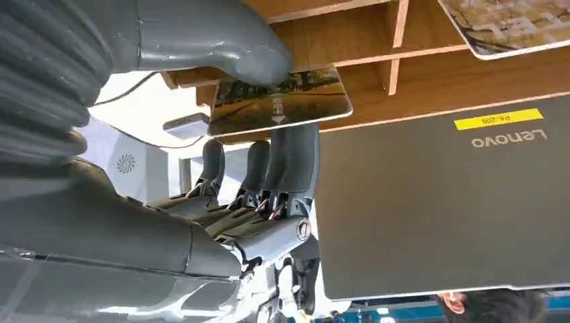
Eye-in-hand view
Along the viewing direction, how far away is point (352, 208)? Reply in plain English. About 0.248 m from the camera.
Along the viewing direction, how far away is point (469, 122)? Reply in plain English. About 0.268 m from the camera.
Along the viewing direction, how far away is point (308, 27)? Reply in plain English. About 0.142 m from the camera.
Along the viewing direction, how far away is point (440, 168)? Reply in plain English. About 0.251 m from the camera.
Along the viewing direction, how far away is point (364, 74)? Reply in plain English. About 0.160 m from the camera.
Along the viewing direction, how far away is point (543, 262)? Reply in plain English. About 0.200 m from the camera.
